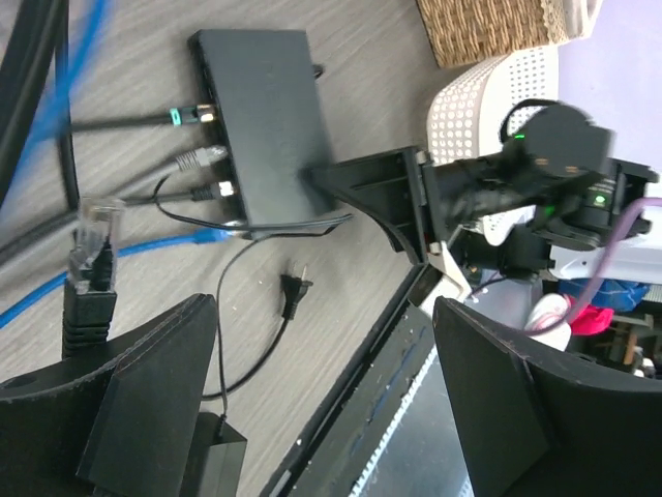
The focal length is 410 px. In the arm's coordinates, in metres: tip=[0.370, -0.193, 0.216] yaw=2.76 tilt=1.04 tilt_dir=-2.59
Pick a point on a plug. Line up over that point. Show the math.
Plug: at (295, 287)
Where the gripper would land: (126, 255)
Error right in the image ~ 0.147 m
Error up in the image ~ -0.042 m
Image right, in the arm's axes = (cos(yaw), sin(yaw)) = (cos(2.76), sin(2.76)) = (-0.928, 0.372)
Image up, in the arm's axes = (-sin(yaw), cos(yaw)) = (-0.372, -0.928)
Move = error right * image right + error up * image up = 0.147 * (-0.928, 0.372) + (-0.042) * (-0.372, -0.928) = (-0.121, 0.094) m
Target = tip + move = (0.370, -0.193) + (-0.121, 0.094) = (0.249, -0.099) m
Length of the move = sqrt((-0.121)**2 + 0.094**2) = 0.153 m
Already lined up (within 0.02 m)? 0.153 >= 0.02, so no
